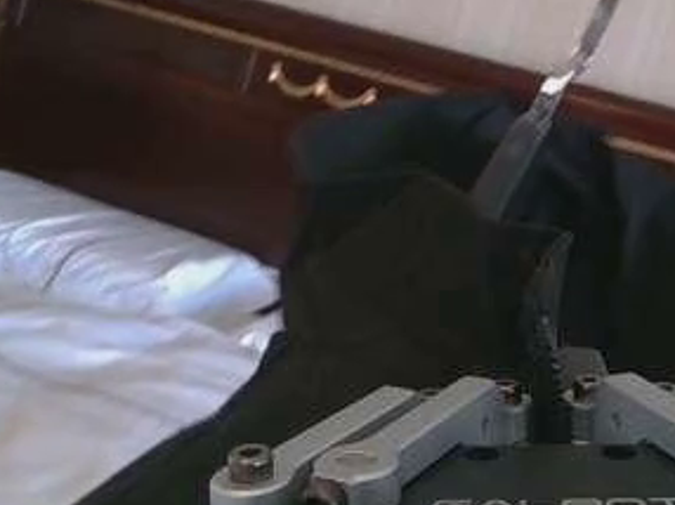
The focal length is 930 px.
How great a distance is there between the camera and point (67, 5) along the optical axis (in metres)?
2.163

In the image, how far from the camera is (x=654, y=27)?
170.6 cm

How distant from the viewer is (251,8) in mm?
1978

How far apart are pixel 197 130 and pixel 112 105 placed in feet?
0.729

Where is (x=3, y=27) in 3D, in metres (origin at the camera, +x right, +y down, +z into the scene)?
(-0.760, -0.523, 2.229)

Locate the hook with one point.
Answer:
[584,34]

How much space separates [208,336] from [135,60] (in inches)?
36.73

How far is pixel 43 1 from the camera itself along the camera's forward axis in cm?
218.8

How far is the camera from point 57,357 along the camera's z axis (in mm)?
1175

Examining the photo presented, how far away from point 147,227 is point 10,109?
0.536 m

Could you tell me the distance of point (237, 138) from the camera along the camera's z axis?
2.023 metres

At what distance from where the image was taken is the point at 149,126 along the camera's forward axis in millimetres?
2107

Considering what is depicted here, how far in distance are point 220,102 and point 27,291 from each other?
2.406ft

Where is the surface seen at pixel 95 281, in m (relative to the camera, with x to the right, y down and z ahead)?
(-0.409, 0.046, 1.698)

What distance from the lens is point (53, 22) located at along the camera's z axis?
86.00 inches

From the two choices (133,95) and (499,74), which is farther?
(133,95)
